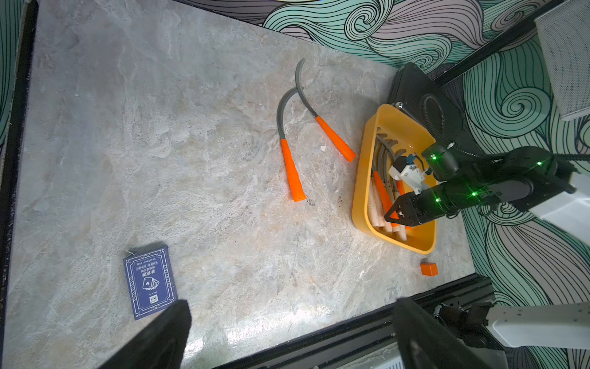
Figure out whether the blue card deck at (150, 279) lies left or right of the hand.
I'd say left.
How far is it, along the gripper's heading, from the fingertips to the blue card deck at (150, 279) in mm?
It's 174 mm.
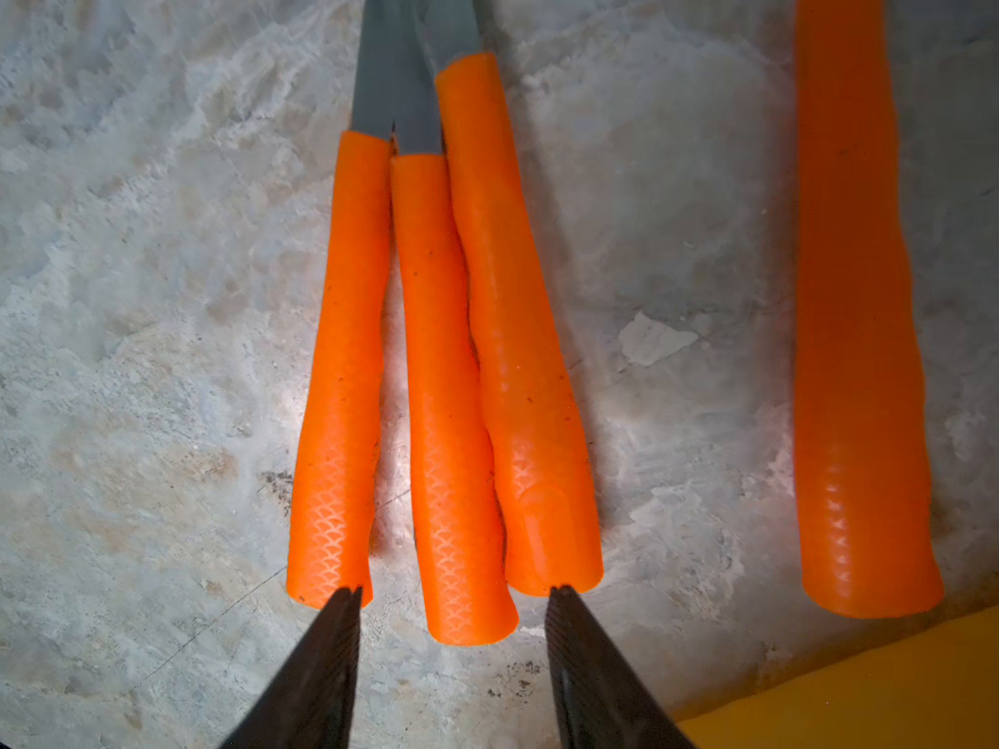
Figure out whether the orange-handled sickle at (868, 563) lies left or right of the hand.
I'd say right.
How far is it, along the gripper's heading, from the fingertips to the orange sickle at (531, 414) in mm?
It's 38 mm.
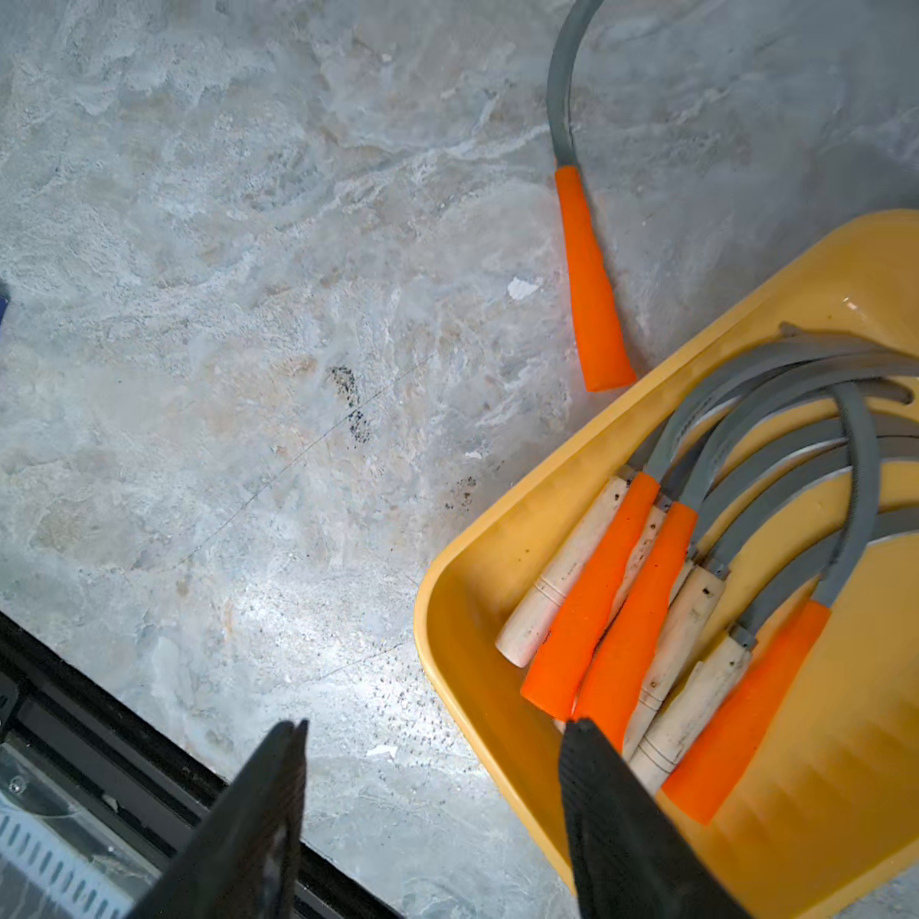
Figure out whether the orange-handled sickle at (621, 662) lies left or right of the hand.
I'd say right.
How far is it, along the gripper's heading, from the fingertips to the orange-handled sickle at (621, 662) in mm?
It's 155 mm.
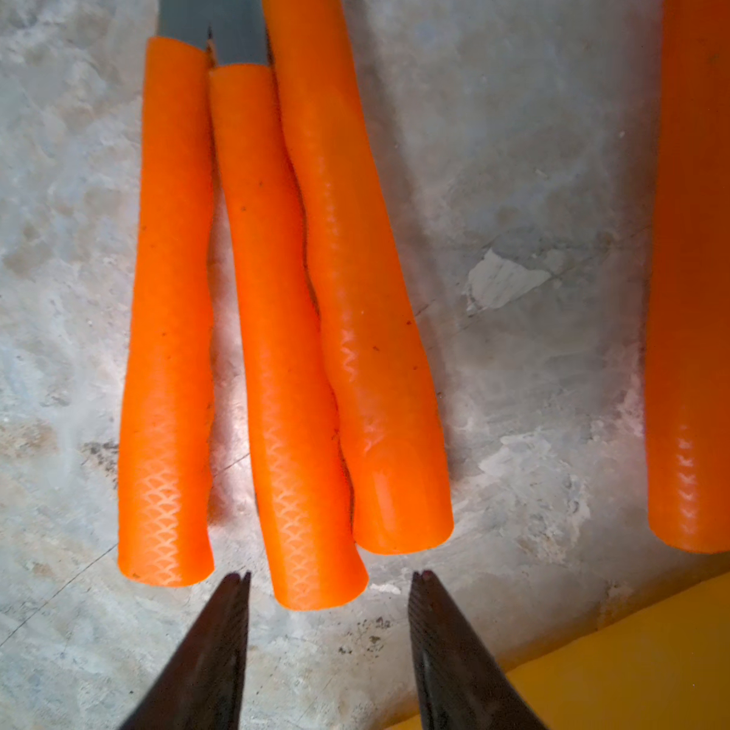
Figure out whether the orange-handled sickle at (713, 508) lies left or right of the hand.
I'd say right.
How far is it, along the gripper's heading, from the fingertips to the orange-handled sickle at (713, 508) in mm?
It's 17 mm.
